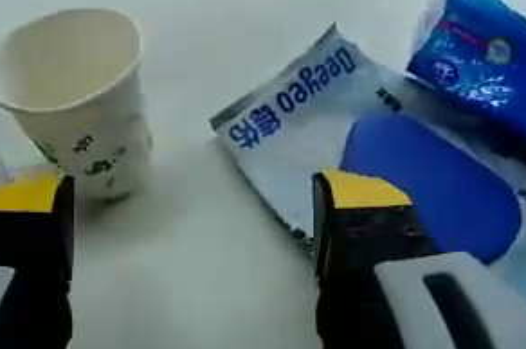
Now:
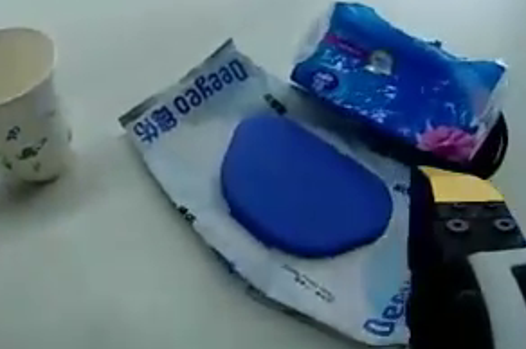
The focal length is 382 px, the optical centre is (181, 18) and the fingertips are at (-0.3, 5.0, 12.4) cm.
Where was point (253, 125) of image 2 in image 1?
[369, 123]
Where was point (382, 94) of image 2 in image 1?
[504, 86]
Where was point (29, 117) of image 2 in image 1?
[105, 123]
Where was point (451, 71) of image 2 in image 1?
out of view
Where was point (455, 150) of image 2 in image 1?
out of view
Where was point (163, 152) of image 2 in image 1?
[265, 159]
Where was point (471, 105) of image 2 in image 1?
out of view
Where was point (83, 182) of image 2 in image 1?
[167, 198]
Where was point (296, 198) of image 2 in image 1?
[426, 211]
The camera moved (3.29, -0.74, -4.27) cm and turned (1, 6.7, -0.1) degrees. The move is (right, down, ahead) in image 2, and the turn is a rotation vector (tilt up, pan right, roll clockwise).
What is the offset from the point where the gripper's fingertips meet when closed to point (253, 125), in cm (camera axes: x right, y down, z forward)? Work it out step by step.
Match in image 1: (369, 123)
Lens distortion: too large to triangulate
Estimated depth ≈ 23.4 cm
Right of the camera ≈ 4.6 cm
Down from the camera ≈ 6.8 cm
From the fingertips = (right, down, depth) − fingertips = (4.6, 6.8, 23.4) − (-0.3, 5.0, 12.4) = (4.9, 1.8, 11.0) cm
Would the fingertips close on that exact spot? no
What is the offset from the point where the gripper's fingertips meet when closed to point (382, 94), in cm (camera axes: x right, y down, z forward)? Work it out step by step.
Match in image 1: (504, 86)
Lens distortion: too large to triangulate
Estimated depth ≈ 21.5 cm
Right of the camera ≈ 12.8 cm
Down from the camera ≈ 4.8 cm
From the fingertips = (right, down, depth) − fingertips = (12.8, 4.8, 21.5) − (-0.3, 5.0, 12.4) = (13.1, -0.2, 9.1) cm
Would the fingertips close on that exact spot? no
